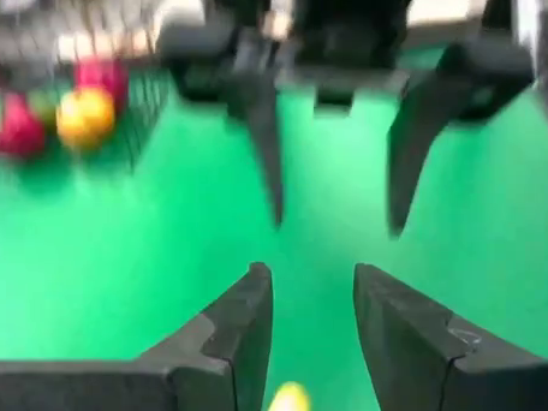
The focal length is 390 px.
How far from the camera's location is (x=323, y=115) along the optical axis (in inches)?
18.62

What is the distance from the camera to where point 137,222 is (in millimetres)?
390

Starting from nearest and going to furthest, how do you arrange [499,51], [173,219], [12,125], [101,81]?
[499,51], [173,219], [12,125], [101,81]

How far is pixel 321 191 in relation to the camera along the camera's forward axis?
383 mm

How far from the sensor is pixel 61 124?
46.4 centimetres

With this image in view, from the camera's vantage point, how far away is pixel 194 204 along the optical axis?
1.301 feet

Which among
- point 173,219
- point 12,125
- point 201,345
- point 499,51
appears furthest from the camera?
point 12,125

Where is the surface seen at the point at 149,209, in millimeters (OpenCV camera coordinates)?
(-128, 4, 402)

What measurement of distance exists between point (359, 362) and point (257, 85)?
192 mm

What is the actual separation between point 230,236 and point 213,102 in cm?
16.6

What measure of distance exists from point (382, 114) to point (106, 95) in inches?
13.29

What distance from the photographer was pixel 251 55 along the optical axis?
18.6 cm

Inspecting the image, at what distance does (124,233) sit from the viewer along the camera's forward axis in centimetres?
38.2

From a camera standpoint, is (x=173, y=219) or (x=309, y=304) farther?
(x=173, y=219)

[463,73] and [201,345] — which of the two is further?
[463,73]

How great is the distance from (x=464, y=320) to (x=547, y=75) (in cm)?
62.4

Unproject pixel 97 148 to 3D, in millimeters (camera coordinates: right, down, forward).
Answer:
(-223, -72, 495)

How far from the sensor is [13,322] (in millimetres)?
327

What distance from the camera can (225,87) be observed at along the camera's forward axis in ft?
0.639

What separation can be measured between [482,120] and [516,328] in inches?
5.83

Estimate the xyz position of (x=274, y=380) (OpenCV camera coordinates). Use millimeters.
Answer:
(0, 119, 262)

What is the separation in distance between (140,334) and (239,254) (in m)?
0.103

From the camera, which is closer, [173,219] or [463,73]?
[463,73]
